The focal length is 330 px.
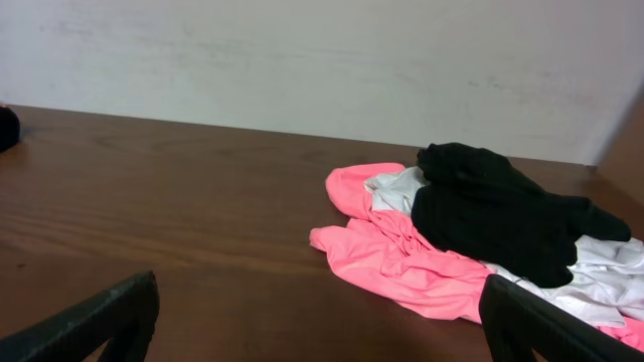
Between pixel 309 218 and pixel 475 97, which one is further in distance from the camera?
pixel 475 97

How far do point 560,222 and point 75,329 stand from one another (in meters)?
0.374

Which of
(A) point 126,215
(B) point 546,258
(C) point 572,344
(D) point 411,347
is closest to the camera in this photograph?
(C) point 572,344

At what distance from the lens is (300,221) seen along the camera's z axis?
395 mm

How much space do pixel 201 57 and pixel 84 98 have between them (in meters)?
0.242

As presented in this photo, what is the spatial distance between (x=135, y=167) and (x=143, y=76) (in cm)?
20.3

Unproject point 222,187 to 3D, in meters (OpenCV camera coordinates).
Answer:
(-0.130, 0.011, 0.442)

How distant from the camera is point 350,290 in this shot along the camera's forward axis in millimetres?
314

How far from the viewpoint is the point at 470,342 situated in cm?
27.7

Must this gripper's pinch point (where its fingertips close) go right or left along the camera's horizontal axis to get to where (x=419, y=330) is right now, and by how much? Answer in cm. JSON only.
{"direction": "right", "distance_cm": 8.7}

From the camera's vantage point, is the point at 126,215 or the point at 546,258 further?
the point at 126,215

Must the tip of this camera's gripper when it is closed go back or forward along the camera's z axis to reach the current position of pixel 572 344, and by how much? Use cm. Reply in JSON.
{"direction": "back", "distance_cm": 3.3}

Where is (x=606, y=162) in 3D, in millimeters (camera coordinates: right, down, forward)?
(538, -32, 605)

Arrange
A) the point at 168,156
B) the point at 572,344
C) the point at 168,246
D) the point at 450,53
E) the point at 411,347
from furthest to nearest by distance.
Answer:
the point at 450,53 → the point at 168,156 → the point at 168,246 → the point at 411,347 → the point at 572,344

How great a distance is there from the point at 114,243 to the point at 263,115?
0.344 m

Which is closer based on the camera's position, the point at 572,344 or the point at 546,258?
the point at 572,344

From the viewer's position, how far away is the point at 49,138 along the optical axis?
19.92 inches

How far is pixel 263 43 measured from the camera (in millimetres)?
539

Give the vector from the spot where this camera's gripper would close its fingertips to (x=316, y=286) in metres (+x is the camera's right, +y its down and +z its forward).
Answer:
(-0.002, 0.068, 0.218)

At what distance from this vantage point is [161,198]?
1.330 ft

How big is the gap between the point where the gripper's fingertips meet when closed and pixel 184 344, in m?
0.208

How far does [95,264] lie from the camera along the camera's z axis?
30.5 cm

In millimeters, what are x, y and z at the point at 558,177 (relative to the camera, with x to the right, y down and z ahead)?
(430, -3, 579)

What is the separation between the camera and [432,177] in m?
0.380

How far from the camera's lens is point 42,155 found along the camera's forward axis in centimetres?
46.1

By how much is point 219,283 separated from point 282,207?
13.6cm

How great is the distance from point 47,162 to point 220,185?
0.800 ft
